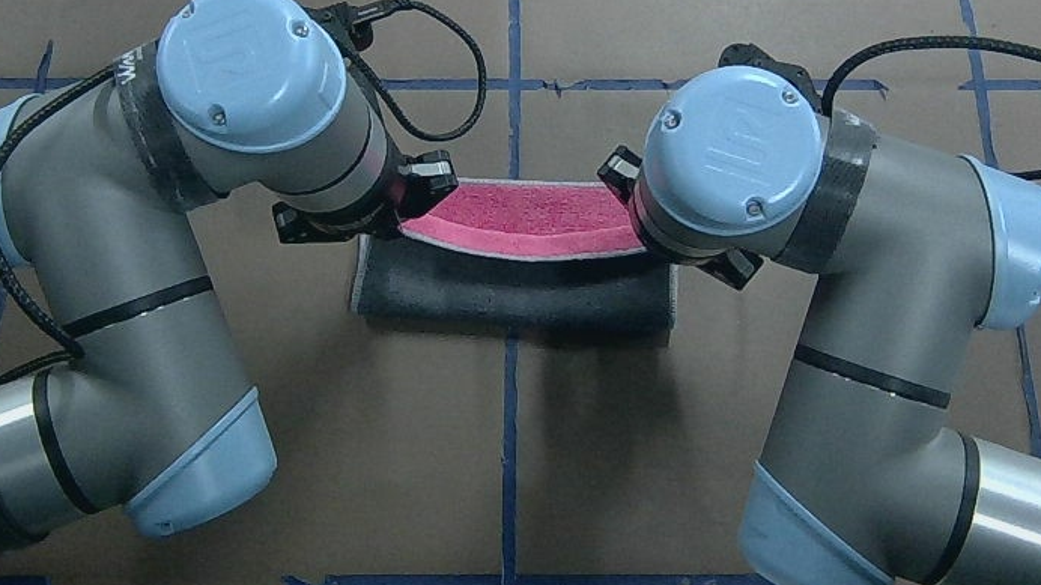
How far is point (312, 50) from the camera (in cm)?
47.5
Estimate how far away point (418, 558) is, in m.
0.761
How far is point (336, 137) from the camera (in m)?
0.526
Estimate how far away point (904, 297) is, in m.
0.483
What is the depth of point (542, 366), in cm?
81.5
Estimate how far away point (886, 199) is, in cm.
48.6
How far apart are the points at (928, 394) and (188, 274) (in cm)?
35.3
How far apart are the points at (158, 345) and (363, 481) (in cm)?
32.5
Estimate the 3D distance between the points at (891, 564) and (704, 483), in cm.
30.2
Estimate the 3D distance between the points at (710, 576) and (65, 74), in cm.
66.5
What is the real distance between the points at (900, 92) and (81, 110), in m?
0.665
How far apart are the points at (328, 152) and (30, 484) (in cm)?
20.6
